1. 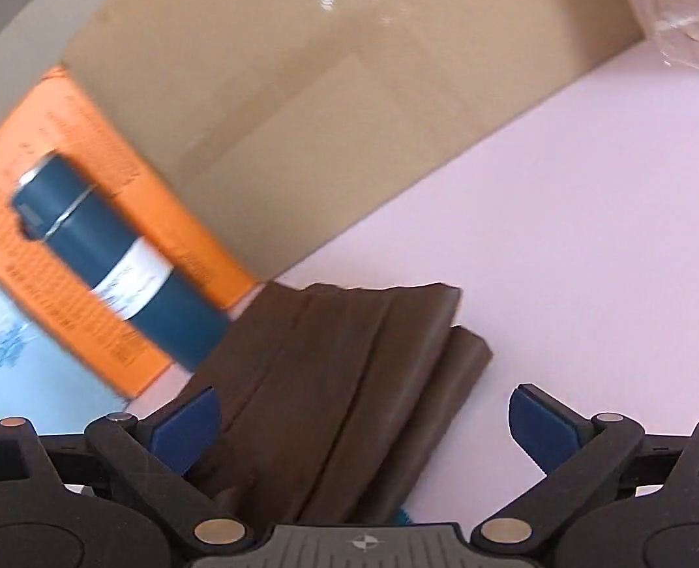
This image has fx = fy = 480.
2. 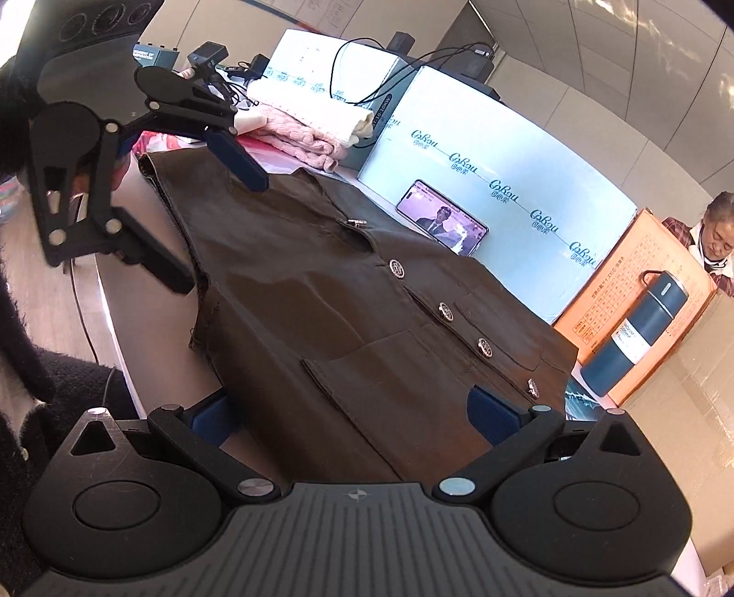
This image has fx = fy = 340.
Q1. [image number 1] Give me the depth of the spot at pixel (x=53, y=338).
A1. 42.3cm

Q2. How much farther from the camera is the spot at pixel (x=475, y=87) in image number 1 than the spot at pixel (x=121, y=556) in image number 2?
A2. 31.7cm

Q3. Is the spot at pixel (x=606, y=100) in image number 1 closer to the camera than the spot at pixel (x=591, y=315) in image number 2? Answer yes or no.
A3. yes

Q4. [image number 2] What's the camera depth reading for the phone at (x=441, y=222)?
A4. 58.5cm

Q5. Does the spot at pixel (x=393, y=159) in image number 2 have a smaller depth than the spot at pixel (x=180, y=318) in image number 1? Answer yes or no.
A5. no

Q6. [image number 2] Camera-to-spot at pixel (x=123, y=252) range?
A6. 12.6cm

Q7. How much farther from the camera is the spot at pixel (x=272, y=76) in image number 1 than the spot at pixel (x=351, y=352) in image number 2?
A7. 13.5cm

